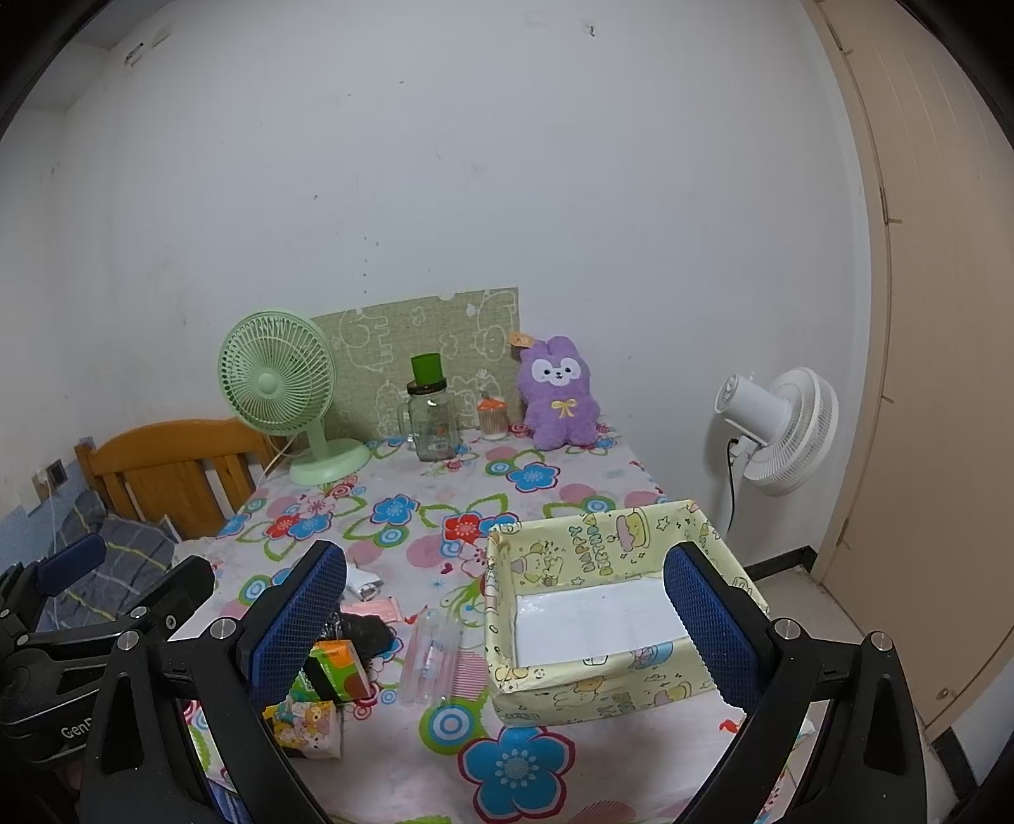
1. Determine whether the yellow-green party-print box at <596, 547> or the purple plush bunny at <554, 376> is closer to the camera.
The yellow-green party-print box
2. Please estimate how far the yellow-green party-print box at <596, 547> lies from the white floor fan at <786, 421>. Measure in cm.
About 59.3 centimetres
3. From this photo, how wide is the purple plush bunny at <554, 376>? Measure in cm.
About 12.2 centimetres
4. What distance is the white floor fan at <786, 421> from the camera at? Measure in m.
About 0.648 metres
